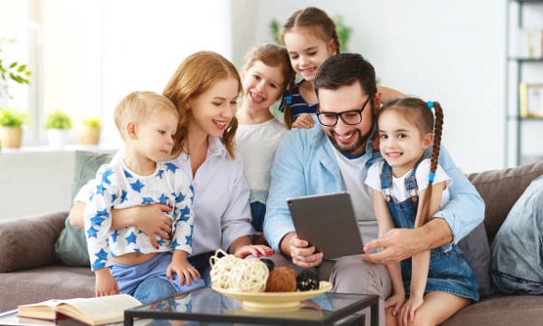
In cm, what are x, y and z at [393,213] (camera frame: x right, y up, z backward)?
(38, -16, -236)

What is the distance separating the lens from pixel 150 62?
16.8ft

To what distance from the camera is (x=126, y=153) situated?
7.84 ft

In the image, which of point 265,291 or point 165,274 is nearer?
point 265,291

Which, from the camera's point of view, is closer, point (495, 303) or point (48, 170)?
point (495, 303)

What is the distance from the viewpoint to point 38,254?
119 inches

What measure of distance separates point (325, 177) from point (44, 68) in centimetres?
300

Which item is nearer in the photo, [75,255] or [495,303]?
[495,303]

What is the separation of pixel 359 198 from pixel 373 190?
121 mm

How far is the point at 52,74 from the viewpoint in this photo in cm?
499

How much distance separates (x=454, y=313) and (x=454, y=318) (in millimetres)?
19

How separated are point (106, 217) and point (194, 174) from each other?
416 mm

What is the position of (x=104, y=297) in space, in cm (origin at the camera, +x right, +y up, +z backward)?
(-44, -36, -203)

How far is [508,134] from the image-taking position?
19.2 feet

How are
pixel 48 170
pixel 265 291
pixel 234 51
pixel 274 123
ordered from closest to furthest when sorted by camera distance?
1. pixel 265 291
2. pixel 274 123
3. pixel 48 170
4. pixel 234 51

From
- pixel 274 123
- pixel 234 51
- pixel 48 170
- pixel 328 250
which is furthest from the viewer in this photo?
pixel 234 51

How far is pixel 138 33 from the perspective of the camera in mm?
5125

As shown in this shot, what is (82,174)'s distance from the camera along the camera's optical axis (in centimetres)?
315

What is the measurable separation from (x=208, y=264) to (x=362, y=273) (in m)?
0.65

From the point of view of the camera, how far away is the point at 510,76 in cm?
589

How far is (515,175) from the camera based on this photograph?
2787 mm

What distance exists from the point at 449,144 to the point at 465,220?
3.78m

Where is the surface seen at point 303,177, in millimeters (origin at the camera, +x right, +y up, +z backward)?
(108, -50, -2574)
